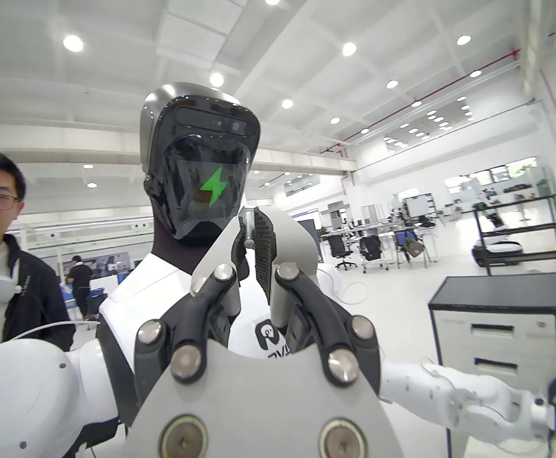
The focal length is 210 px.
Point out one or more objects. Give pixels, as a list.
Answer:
- small metal pin (249, 230)

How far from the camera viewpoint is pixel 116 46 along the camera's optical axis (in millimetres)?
2549

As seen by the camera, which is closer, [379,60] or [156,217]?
[156,217]

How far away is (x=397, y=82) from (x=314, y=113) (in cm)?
201.6

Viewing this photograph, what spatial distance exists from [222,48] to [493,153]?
652.0cm

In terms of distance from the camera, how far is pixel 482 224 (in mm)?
3243

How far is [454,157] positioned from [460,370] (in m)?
6.66

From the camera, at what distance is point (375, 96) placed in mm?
4964

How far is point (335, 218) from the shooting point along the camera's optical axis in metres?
6.50

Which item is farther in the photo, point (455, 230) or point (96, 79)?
point (455, 230)

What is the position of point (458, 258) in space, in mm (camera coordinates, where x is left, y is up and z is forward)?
(-3804, -763, 3925)

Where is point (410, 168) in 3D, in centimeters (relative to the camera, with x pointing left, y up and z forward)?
(-429.0, 154.6, 607.7)

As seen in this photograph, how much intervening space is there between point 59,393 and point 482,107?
315.26 inches

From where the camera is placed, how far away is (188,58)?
295.4 cm

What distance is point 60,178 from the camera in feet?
15.08

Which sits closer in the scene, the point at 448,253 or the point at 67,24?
the point at 67,24

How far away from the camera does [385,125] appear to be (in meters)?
6.11

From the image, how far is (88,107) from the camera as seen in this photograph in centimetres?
325.6
